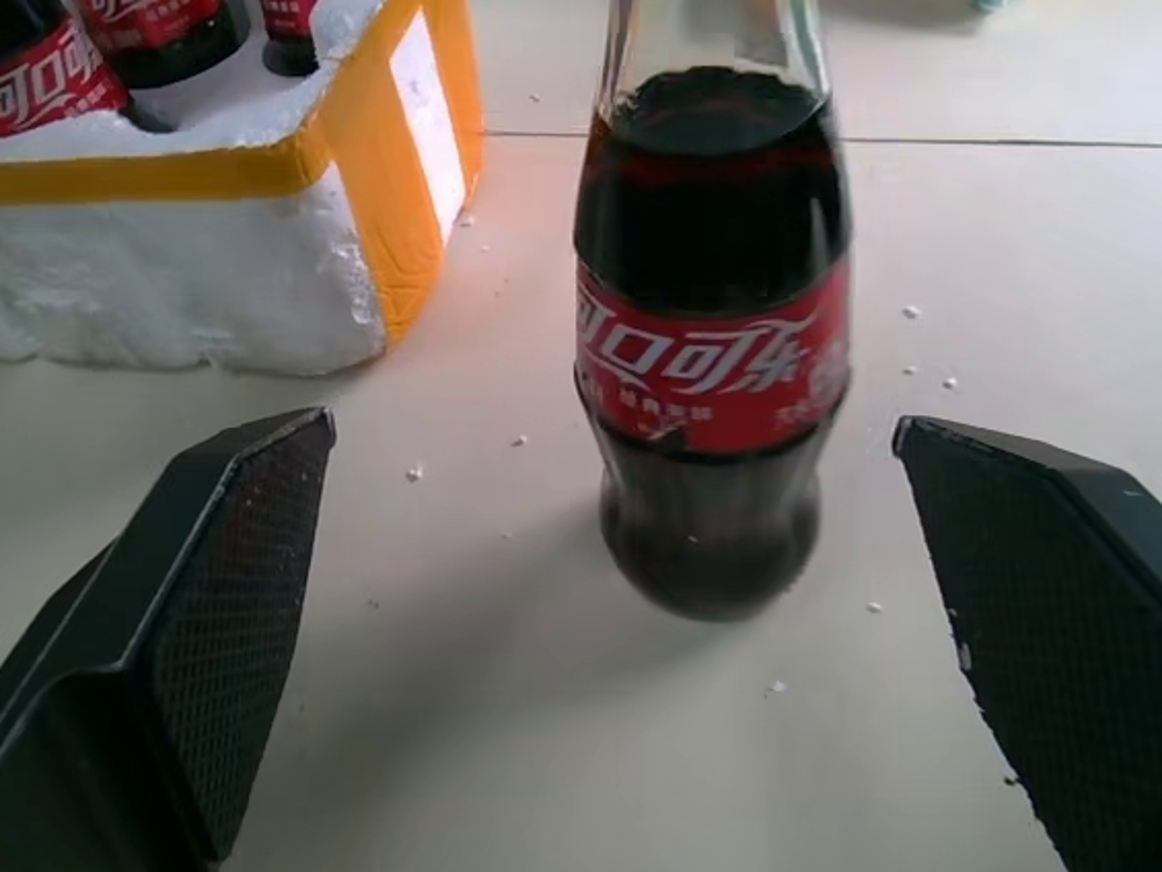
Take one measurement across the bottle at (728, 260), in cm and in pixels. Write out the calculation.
Physical size ≈ 4.6 cm
Edges: (578, 260), (848, 260)
Apparent size = 848 - 578 = 270 px
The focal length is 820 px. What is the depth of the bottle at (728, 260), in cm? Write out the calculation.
Distance from the camera = focal length × physical size / apparent size = 820 × 4.6 / 270 = 14.0 cm
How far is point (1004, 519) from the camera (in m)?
0.08
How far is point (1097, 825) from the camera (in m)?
0.07
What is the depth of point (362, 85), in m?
0.24
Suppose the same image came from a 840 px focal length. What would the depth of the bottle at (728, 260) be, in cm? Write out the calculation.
Distance from the camera = focal length × physical size / apparent size = 840 × 4.6 / 270 = 14.3 cm
